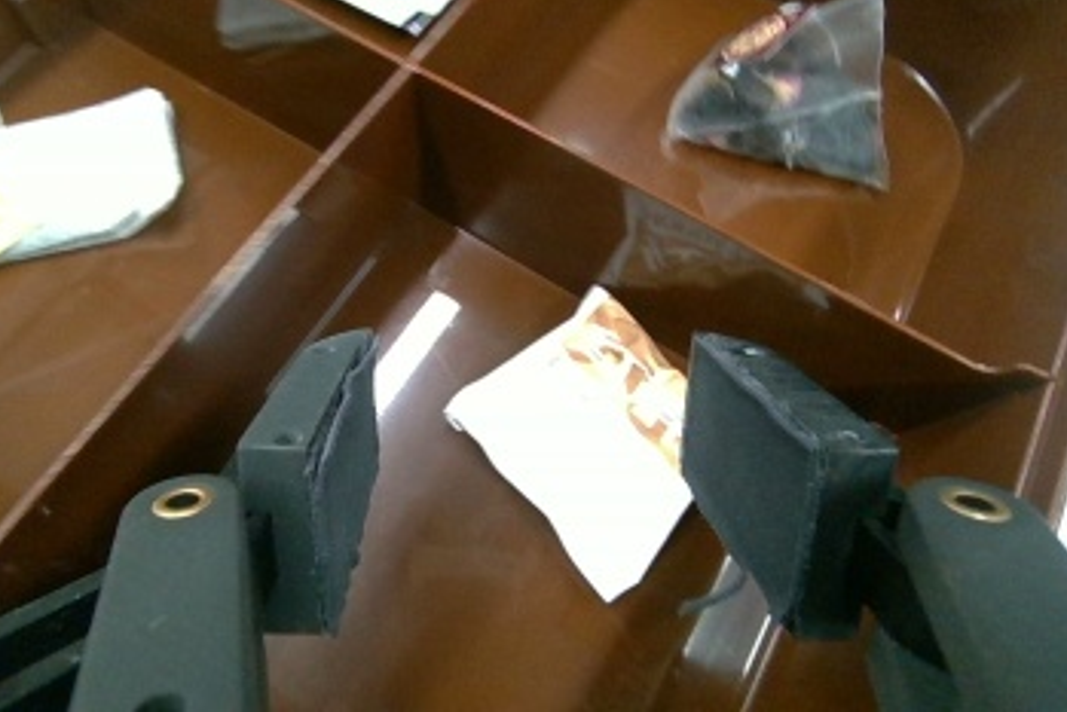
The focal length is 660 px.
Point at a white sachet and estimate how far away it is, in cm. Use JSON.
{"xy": [585, 453], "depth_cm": 14.3}
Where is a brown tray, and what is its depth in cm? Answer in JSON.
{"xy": [68, 392], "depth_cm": 15.2}
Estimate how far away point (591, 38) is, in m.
0.194
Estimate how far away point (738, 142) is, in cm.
17.5
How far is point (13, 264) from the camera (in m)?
0.163
